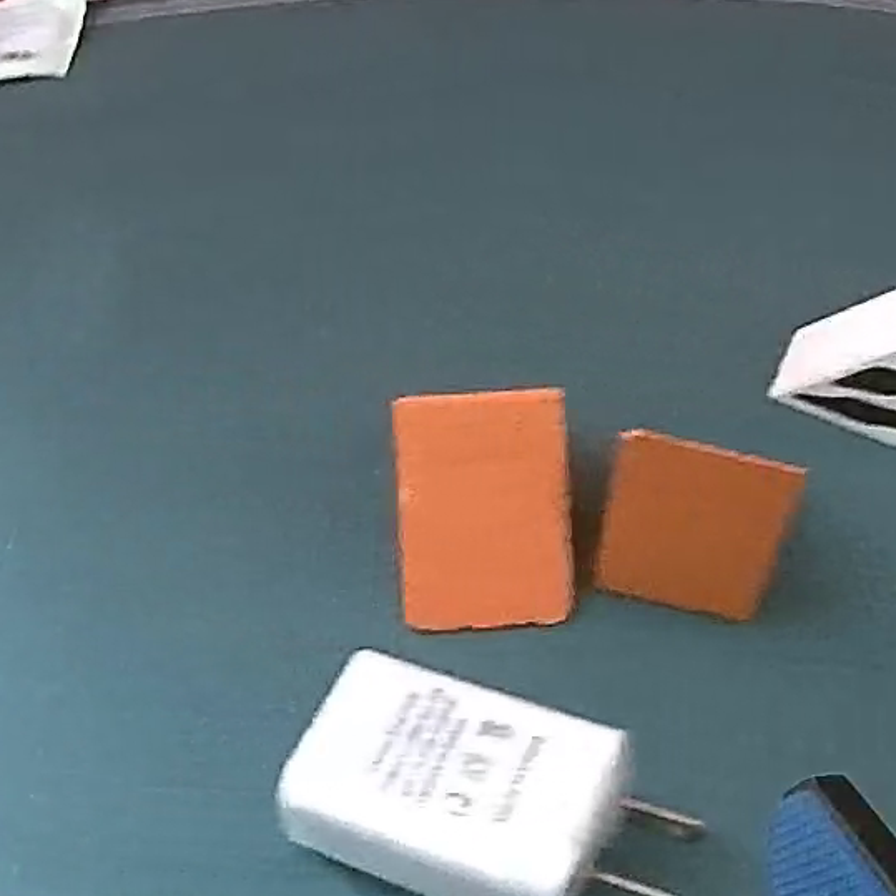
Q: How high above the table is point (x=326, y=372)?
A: 0 mm
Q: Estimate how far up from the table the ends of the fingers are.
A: 28 mm
